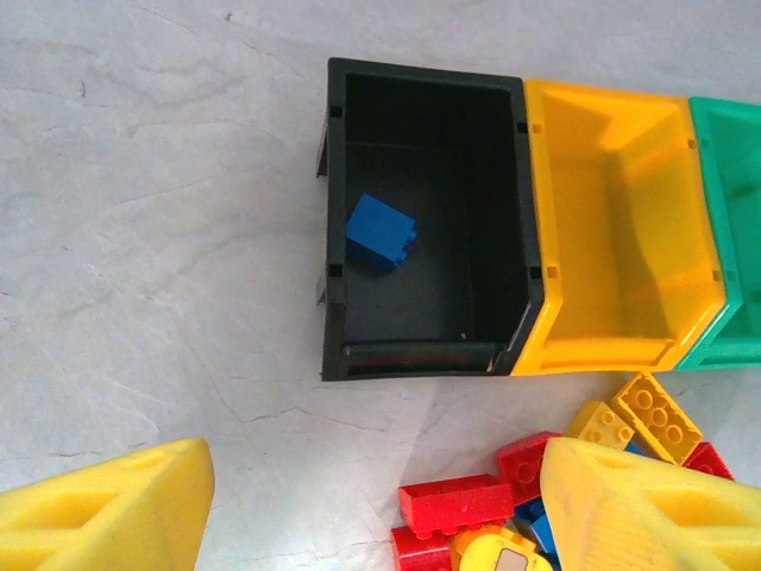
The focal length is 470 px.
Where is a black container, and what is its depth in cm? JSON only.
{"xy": [432, 142], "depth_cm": 34.3}
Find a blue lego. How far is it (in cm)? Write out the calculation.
Pixel: (382, 232)
Edge pixels: (365, 262), (392, 208)
Apparent size = sqrt((392 - 365)^2 + (262 - 208)^2) = 60 px
Actual size ≈ 3.9 cm
Distance from the camera = focal length * actual size / apparent size = 470 * 3.9 / 60 = 30.6 cm
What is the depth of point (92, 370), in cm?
27.8
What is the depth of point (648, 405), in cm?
32.4
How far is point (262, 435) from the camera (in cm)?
29.0
